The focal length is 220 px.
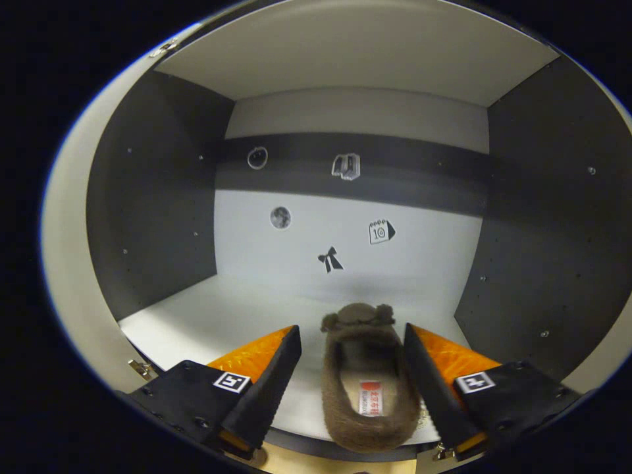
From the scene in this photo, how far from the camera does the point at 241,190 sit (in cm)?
36.6

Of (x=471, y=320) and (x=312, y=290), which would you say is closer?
(x=471, y=320)

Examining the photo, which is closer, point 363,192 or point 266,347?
point 266,347

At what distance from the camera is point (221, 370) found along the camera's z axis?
74mm

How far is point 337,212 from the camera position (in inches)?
12.66

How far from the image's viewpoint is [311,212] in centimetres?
33.5

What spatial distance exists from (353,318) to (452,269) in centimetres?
20.6

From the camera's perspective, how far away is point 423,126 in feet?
0.825

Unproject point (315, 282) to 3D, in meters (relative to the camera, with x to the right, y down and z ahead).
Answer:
(-0.002, 0.088, 0.358)

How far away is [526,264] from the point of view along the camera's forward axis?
0.430ft

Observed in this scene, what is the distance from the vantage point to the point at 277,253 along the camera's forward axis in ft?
1.211

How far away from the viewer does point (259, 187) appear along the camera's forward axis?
35.5 cm

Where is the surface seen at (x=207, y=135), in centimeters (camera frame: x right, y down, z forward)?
(-21.4, -20.9, 31.2)

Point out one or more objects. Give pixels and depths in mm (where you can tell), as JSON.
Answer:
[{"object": "shelved shoe", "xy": [363, 388]}, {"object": "shelf", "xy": [247, 316], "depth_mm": 294}]

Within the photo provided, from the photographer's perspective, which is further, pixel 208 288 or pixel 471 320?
pixel 208 288

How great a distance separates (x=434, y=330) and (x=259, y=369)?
0.294m

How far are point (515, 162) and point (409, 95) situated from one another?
0.209 m

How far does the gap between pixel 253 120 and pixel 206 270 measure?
1.135 ft
